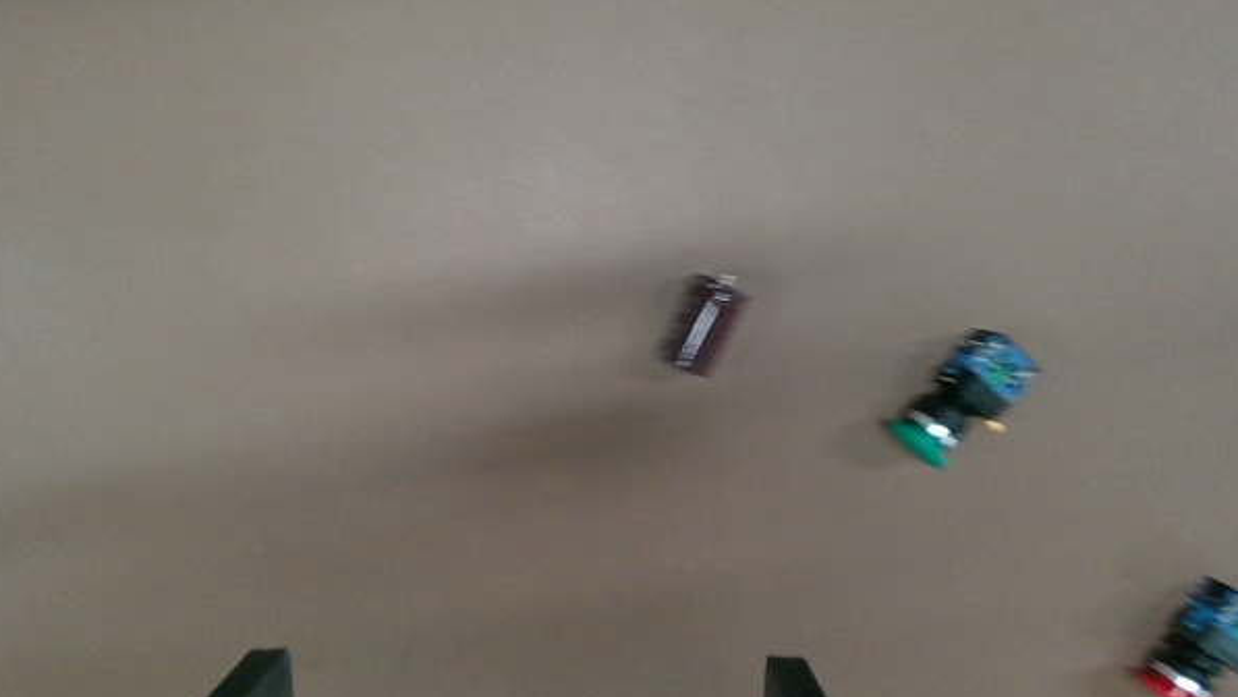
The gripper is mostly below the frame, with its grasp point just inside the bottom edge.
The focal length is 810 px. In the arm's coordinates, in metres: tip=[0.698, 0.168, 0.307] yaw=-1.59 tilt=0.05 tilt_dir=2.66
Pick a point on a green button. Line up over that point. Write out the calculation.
Green button: pixel (961, 403)
Where the gripper would land: (575, 396)
Offset right in the image ≈ 0.214 m
Offset up in the image ≈ -0.002 m
Image right, in the arm's axes = (cos(yaw), sin(yaw)) = (cos(-1.59), sin(-1.59)) = (-0.019, -1.000)
Image up, in the arm's axes = (-sin(yaw), cos(yaw)) = (1.000, -0.019)
Move = offset right × image right + offset up × image up = 0.214 × (-0.019, -1.000) + (-0.002) × (1.000, -0.019) = (-0.006, -0.214) m
New position = tip + move = (0.698, 0.168) + (-0.006, -0.214) = (0.692, -0.046) m
Distance to move = √((-0.006)² + (-0.214)²) = 0.214 m
Already lined up (within 0.02 m)? 0.214 ≥ 0.02, so no
